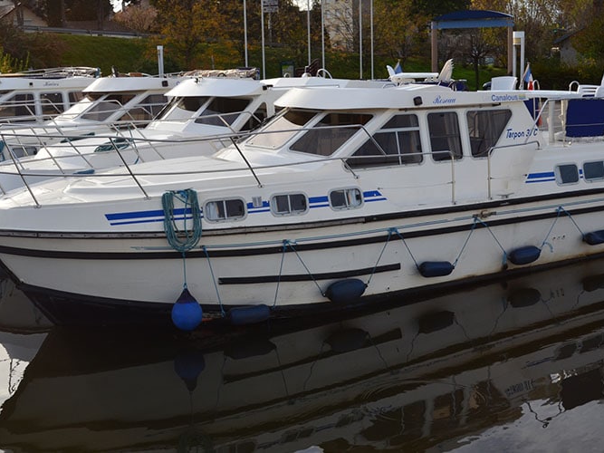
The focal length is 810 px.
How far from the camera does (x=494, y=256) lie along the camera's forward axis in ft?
35.8

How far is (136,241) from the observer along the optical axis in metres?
8.87

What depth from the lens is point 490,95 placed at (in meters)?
10.7

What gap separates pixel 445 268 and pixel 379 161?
5.21ft

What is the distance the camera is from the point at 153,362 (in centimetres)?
903

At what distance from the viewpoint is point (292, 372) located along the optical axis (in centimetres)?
876

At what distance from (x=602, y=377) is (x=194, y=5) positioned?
103 ft

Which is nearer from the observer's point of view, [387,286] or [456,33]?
[387,286]

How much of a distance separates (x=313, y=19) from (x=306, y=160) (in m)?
37.3

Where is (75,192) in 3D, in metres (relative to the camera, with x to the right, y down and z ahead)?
(-2.64, -0.40, 9.51)

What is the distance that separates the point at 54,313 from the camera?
375 inches

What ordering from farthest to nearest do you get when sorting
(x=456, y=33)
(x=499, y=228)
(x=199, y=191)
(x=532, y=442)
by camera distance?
(x=456, y=33), (x=499, y=228), (x=199, y=191), (x=532, y=442)

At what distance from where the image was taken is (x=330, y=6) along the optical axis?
4623 centimetres

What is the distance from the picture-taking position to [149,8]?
54.6m

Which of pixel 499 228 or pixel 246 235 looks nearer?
pixel 246 235

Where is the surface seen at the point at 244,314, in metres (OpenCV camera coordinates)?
(-0.64, 1.00, 9.18)

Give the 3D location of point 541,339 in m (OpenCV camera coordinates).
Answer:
(2.82, 1.33, 9.52)

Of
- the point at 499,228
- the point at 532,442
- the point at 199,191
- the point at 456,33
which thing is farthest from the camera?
the point at 456,33

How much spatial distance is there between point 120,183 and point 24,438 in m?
3.19

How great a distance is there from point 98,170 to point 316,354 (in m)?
4.36

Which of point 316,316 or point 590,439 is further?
point 316,316

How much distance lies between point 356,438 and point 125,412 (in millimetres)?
2304

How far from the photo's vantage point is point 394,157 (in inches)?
399
